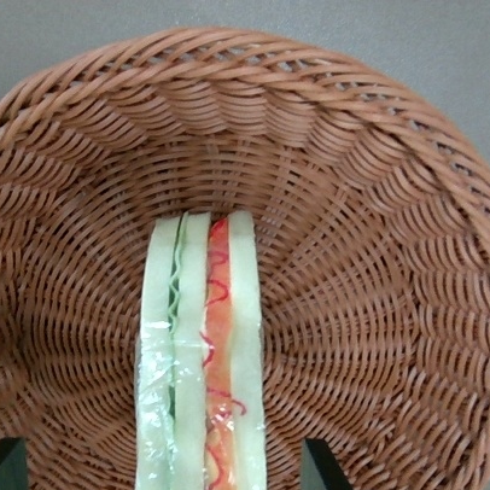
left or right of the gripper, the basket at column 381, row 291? Right.
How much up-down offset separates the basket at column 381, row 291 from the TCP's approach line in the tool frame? 4.1 centimetres up.
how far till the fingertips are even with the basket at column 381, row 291 Roughly 8.5 centimetres.
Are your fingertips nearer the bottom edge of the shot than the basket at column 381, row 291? Yes.
